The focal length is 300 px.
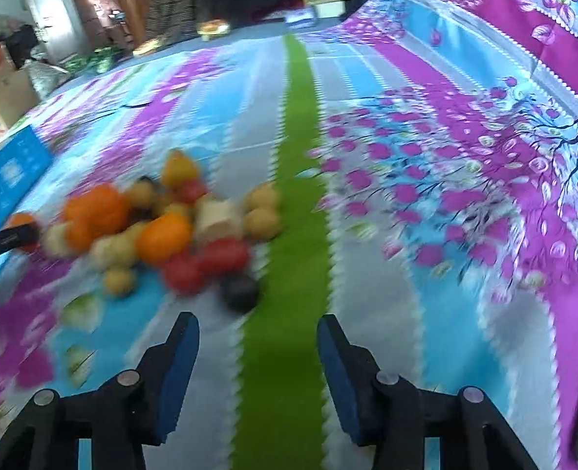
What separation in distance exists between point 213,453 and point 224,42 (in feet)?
3.107

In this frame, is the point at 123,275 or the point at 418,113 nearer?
the point at 123,275

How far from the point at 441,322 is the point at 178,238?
165 mm

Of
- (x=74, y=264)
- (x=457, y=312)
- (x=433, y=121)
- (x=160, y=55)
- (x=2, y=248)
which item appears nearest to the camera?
(x=457, y=312)

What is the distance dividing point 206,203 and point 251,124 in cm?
15.9

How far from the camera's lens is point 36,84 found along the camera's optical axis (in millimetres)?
1233

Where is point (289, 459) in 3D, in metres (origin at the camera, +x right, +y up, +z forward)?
(0.003, -0.100, 0.107)

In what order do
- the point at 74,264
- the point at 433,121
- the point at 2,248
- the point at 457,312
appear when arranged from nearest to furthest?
the point at 457,312 < the point at 2,248 < the point at 74,264 < the point at 433,121

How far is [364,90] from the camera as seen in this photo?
35.6 cm

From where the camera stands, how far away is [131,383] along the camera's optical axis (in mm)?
66

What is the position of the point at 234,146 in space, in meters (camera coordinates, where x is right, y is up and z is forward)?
(-0.054, 0.091, 0.296)

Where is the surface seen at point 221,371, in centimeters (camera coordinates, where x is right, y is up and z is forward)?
(-3.3, -6.9, 13.8)

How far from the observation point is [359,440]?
6.1 centimetres

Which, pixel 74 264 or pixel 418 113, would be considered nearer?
pixel 74 264

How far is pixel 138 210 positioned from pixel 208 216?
0.071m

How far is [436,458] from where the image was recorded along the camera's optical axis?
91 millimetres

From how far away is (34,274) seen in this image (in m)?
0.205

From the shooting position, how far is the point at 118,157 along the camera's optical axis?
323 mm

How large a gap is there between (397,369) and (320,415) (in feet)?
0.138

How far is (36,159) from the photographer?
334 mm

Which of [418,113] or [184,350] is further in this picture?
[418,113]

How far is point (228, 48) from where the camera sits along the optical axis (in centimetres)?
67.5

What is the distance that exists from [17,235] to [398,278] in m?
0.286
